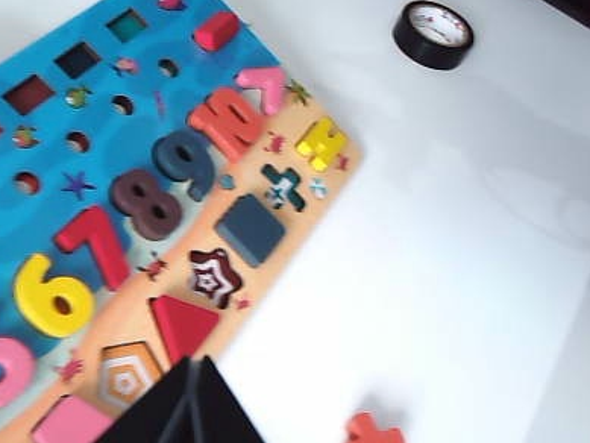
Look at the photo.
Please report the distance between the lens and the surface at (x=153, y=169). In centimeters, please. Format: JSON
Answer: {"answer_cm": 37.9}
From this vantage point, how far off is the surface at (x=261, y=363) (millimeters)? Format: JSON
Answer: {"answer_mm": 366}
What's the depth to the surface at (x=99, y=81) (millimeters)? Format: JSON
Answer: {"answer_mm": 385}
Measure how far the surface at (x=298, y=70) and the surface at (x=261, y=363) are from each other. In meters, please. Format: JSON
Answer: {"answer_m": 0.234}
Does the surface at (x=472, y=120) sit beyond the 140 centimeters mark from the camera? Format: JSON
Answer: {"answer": false}
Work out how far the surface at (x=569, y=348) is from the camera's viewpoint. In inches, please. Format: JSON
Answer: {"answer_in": 19.8}
